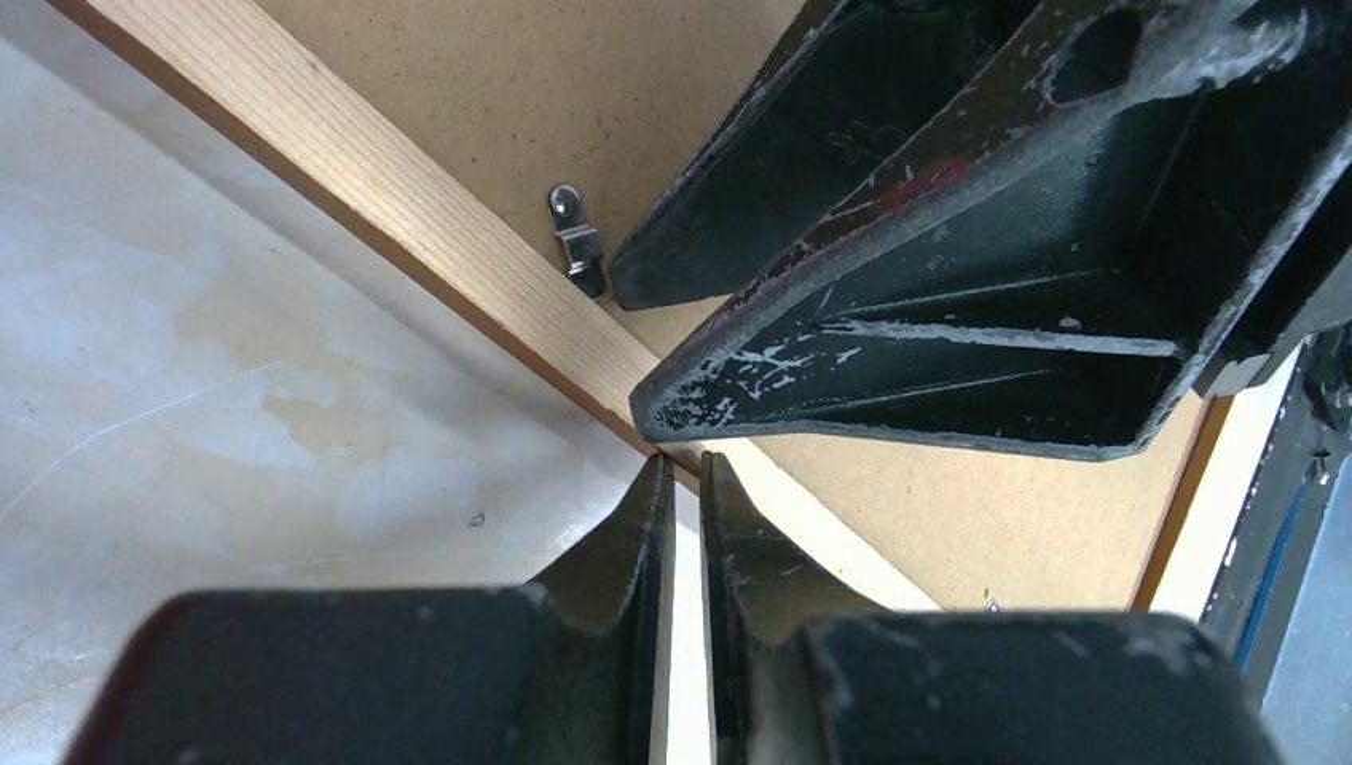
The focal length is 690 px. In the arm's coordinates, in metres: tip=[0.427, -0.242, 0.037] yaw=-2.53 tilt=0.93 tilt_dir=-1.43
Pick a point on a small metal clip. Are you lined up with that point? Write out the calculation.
Small metal clip: at (574, 230)
Where the gripper would land if it went straight down: (687, 471)
Offset right in the picture ≈ -0.025 m
Offset up in the picture ≈ 0.050 m
Picture right, in the arm's axes = (cos(yaw), sin(yaw)) = (cos(-2.53), sin(-2.53)) = (-0.819, -0.574)
Picture up, in the arm's axes = (-sin(yaw), cos(yaw)) = (0.574, -0.819)
Move = offset right × picture right + offset up × picture up = -0.025 × (-0.819, -0.574) + 0.050 × (0.574, -0.819) = (0.049, -0.027) m
New position = tip + move = (0.427, -0.242) + (0.049, -0.027) = (0.476, -0.269) m
Length of the move = √(0.049² + (-0.027)²) = 0.056 m
Lined up (within 0.02 m)? 0.056 ≥ 0.02, so no
